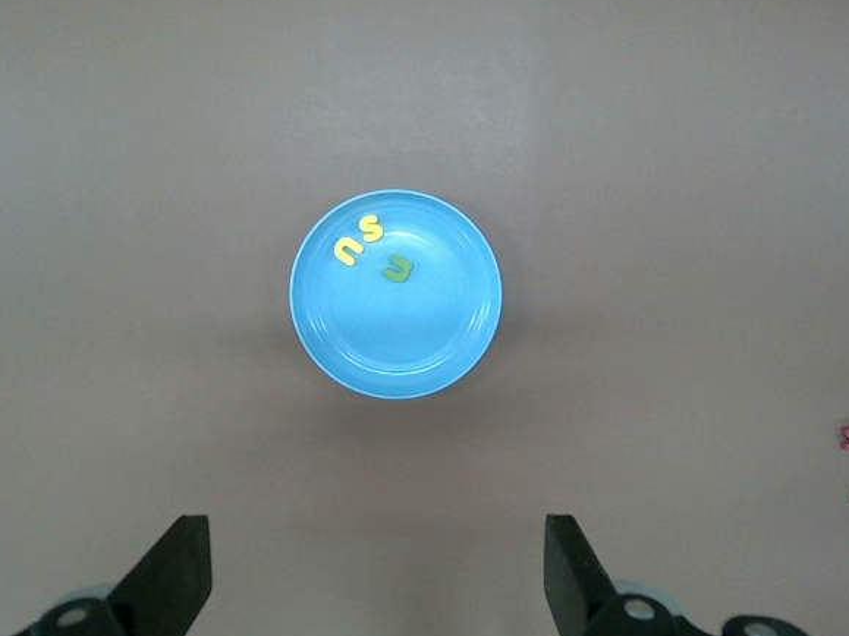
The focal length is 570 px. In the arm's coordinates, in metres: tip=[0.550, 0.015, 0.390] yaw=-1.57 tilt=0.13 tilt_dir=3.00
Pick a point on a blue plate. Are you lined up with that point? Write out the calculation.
Blue plate: at (418, 342)
Where the gripper would land: (411, 291)
Offset right in the image ≈ 0.006 m
Offset up in the image ≈ -0.049 m
Image right, in the arm's axes = (cos(yaw), sin(yaw)) = (cos(-1.57), sin(-1.57)) = (0.001, -1.000)
Image up, in the arm's axes = (-sin(yaw), cos(yaw)) = (1.000, 0.001)
Move = offset right × image right + offset up × image up = 0.006 × (0.001, -1.000) + (-0.049) × (1.000, 0.001) = (-0.049, -0.006) m
Target = tip + move = (0.550, 0.015) + (-0.049, -0.006) = (0.501, 0.009) m
Length of the move = √((-0.049)² + (-0.006)²) = 0.049 m
Lined up (within 0.02 m)? 0.049 ≥ 0.02, so no
